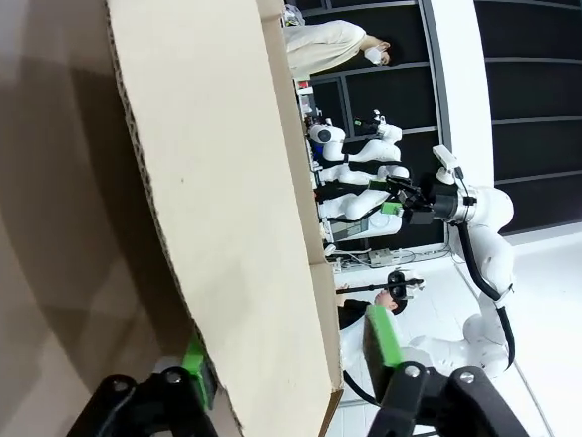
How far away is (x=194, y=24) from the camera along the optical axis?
129 mm

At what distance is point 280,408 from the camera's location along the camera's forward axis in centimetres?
17.8

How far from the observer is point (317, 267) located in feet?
1.67

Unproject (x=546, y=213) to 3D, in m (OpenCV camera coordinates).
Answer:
(3.949, -0.102, 4.614)

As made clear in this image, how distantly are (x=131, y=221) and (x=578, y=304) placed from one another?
4.82m

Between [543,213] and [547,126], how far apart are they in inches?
52.83

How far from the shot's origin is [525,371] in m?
2.76

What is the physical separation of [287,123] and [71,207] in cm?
34.0

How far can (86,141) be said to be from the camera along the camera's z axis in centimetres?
16.9

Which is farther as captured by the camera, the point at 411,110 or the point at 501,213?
the point at 411,110

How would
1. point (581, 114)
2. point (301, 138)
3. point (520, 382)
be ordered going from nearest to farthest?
point (301, 138) → point (520, 382) → point (581, 114)

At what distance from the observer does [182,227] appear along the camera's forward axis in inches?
4.58

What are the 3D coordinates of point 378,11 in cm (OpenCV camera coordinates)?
(112.4, -267.0, 405.0)

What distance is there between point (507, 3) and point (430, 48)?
1379 mm

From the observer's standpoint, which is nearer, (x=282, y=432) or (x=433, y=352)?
(x=282, y=432)

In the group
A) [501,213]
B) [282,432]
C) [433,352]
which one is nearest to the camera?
[282,432]

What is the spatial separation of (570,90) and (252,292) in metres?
5.82

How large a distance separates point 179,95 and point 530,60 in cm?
539.2

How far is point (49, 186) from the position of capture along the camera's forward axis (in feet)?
0.46

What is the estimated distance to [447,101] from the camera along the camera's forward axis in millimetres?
4142

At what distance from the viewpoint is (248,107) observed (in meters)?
0.17

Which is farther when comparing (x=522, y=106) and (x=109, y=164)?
(x=522, y=106)

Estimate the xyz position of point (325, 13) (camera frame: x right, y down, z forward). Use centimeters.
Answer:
(44.4, -264.3, 414.2)
